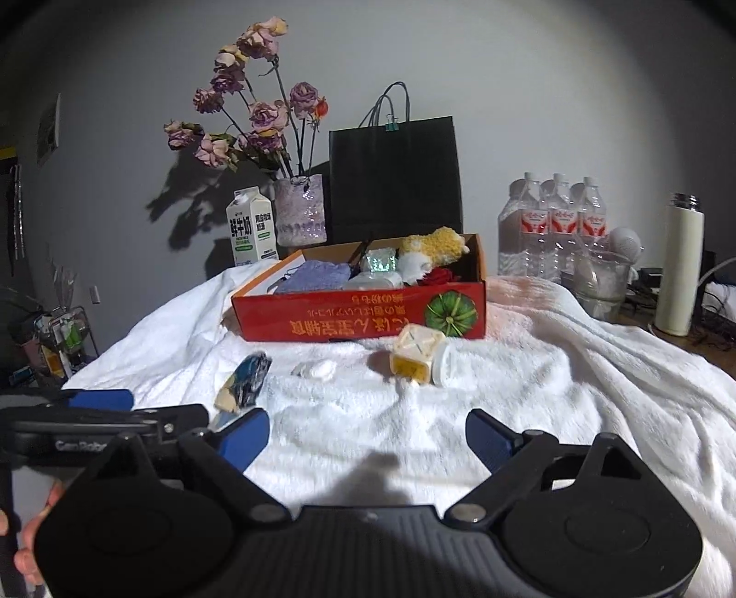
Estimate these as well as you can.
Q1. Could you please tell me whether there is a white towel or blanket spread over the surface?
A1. Yes, there is.

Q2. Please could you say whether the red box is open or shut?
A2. Open

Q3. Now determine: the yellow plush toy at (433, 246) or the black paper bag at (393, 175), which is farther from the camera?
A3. black paper bag

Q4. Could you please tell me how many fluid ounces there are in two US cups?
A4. There are 16 US fluid ounces in two US cups.

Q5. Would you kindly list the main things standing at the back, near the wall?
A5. Flowers in a vase, milk carton, black bag, plastic bottles, glass, pale flask

